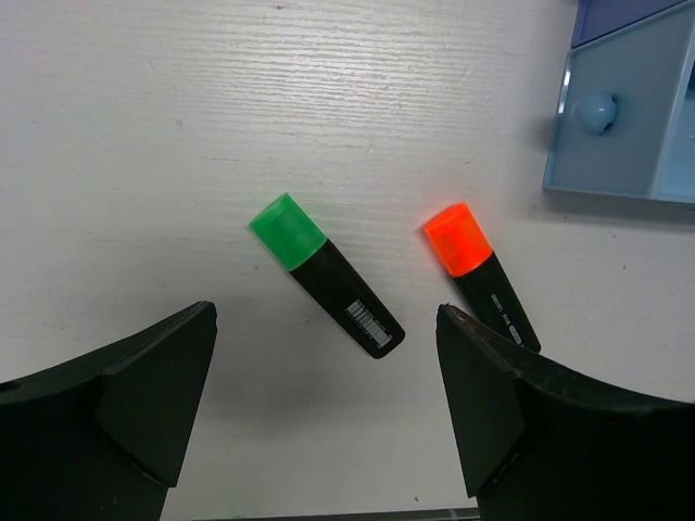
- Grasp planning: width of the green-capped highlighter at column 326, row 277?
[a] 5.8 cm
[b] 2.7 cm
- b
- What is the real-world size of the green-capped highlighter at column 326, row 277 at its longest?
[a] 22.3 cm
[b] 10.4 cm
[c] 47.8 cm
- b
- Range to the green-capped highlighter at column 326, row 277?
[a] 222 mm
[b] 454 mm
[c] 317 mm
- a
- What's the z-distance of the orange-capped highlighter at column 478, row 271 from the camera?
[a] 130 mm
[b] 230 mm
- b
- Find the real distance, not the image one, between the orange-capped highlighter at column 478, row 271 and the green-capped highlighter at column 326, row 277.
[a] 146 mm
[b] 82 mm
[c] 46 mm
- b
